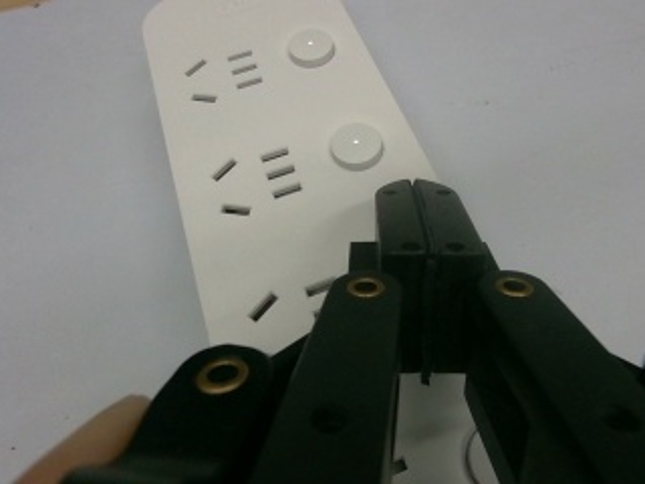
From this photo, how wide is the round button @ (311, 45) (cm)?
1.5 centimetres wide.
